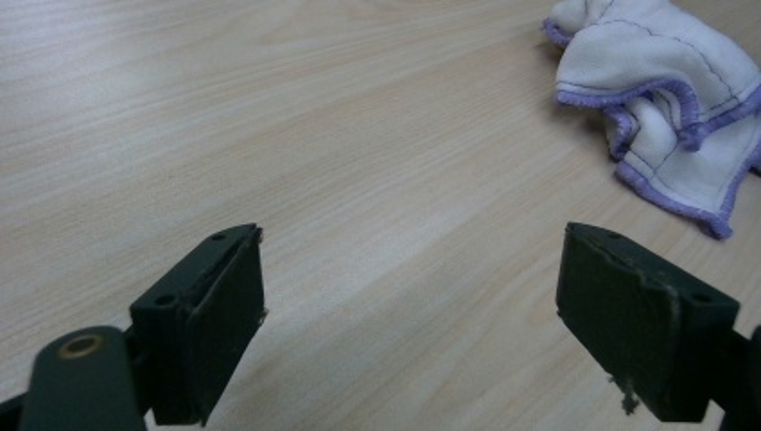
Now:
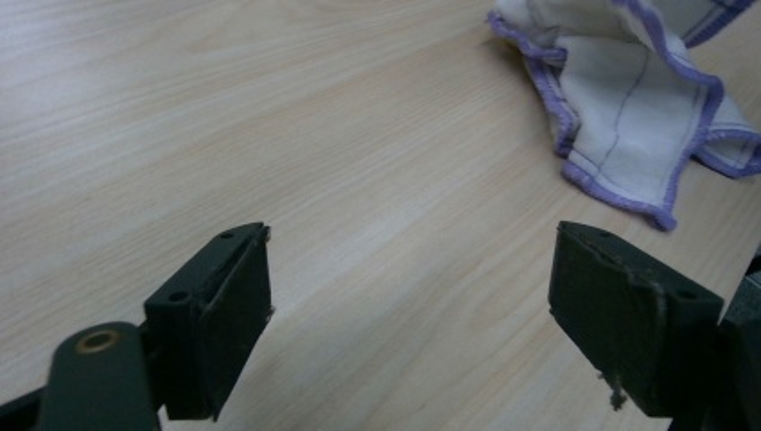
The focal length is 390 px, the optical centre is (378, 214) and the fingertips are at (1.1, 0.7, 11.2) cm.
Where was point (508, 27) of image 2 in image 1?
[564, 34]
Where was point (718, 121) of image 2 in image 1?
out of view
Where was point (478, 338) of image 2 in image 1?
[518, 342]
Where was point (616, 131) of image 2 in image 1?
[676, 135]
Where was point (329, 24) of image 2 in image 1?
[389, 22]
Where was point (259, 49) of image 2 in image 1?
[320, 45]
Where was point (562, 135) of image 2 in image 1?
[620, 139]
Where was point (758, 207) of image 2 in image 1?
out of view
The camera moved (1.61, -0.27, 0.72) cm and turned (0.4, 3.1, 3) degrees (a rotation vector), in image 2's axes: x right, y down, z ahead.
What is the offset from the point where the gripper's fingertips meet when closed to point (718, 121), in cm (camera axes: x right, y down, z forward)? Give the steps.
In image 1: out of view, so can't triangulate
Depth ~ 20.5 cm
Right of the camera ~ 18.1 cm
Down from the camera ~ -5.0 cm
From the fingertips = (right, down, depth) - fingertips = (18.1, -5.0, 20.5) - (1.1, 0.7, 11.2) = (17.0, -5.7, 9.3) cm
Would the fingertips close on that exact spot? no
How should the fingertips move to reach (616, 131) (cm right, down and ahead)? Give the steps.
In image 1: (676, 135)
Lens distortion: small
With the camera's turn undone = (676, 135) rotated by (-0.4, -3.1, -3) degrees = (639, 126)
Parallax in x = 639 - 616 = 23 px
Pixels from centre = 639 - 378 = 261 px
Depth = (focal length * move right - pixels from centre * move ahead) / parallax = (390 * 1.61 - 261 * 0.72) / 23 = (627.9 - 187.92) / 23 = 439.98 / 23 = 19.1 cm
Right of the camera = (x - centre x) * depth / focal length = (616 - 378) * 19.1 / 390 = 11.7 cm
Down from the camera = (y - centre y) * depth / focal length = (131 - 214) * 19.1 / 390 = -4.1 cm
From the fingertips = (right, down, depth) - fingertips = (11.7, -4.1, 19.1) - (1.1, 0.7, 11.2) = (10.6, -4.8, 7.9) cm
Would the fingertips close on that exact spot? no
